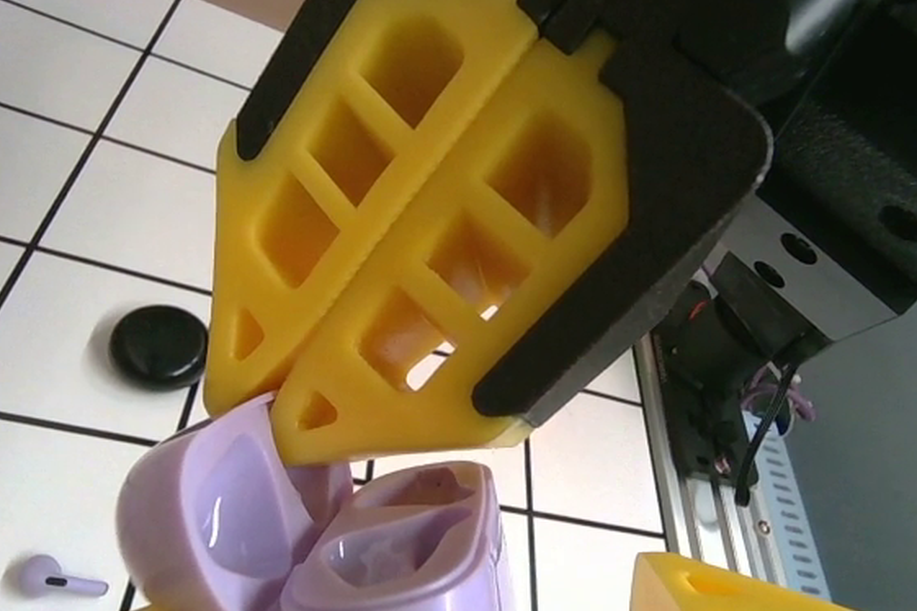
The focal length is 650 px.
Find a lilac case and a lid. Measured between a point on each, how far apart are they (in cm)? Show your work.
Lilac case: pixel (396, 606), depth ≈ 5.6 cm
Lid: pixel (226, 515), depth ≈ 6.6 cm
Offset in the image plane ≈ 2.0 cm
Depth offset = 6.6 − 5.6 = 1.0 cm
Straight-line distance = √(offset in the image plane² + depth offset²) = √(2.0² + 1.0²) = 2.2 cm
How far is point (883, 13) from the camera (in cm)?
7.0
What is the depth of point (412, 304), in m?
0.076
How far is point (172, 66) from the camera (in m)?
0.470
